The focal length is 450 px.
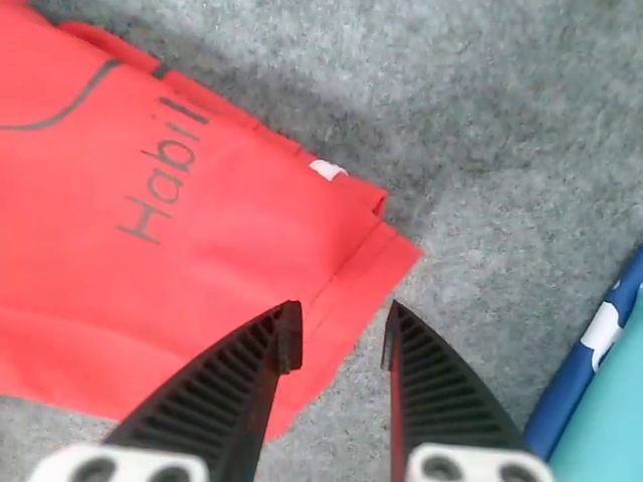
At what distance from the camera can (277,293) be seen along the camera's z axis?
184 mm

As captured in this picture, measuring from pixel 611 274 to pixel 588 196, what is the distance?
0.125 ft

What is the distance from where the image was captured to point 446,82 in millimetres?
170

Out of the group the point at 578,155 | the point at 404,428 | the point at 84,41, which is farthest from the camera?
the point at 578,155

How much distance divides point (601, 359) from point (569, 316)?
0.85 inches

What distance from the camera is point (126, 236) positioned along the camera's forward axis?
0.598 ft

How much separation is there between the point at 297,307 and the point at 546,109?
0.122 meters

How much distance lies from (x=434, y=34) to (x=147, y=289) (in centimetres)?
15.2

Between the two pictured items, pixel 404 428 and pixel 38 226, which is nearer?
pixel 404 428

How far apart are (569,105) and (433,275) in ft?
0.276

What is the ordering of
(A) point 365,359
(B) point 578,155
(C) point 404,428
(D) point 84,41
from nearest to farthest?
(C) point 404,428, (D) point 84,41, (B) point 578,155, (A) point 365,359

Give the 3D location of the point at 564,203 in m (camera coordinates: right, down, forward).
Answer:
(0.094, -0.016, 0.185)

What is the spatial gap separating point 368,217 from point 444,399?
8.2 centimetres

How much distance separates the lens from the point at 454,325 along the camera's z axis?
20.6 centimetres

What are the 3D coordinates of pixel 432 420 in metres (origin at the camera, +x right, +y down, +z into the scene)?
(0.019, 0.034, 0.087)

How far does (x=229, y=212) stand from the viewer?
173 millimetres

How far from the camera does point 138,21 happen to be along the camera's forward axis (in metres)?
0.165

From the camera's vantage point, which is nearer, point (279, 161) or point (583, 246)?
point (279, 161)

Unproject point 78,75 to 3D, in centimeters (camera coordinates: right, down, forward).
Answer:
(-8.7, -5.6, 15.4)

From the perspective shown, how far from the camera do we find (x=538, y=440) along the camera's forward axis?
216mm

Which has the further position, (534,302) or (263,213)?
(534,302)

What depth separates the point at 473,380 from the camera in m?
0.098

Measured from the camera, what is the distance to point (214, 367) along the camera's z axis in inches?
4.00
